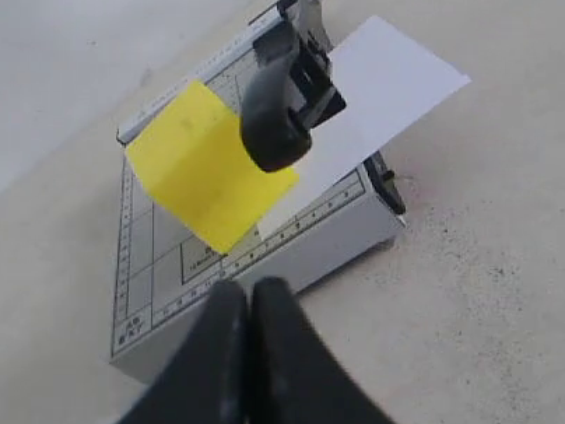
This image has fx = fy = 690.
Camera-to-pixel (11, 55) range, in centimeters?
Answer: 64.3
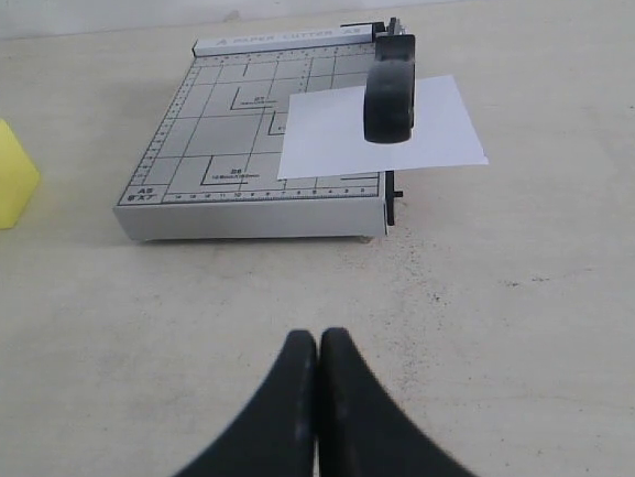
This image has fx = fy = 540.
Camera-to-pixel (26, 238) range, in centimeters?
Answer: 40.6
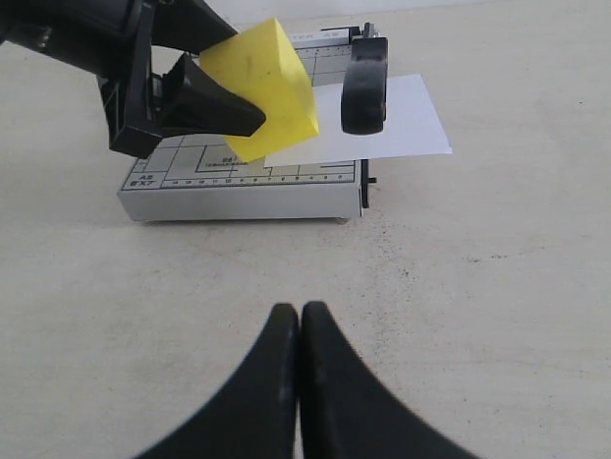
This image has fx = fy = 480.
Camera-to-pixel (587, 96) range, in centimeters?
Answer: 41.8
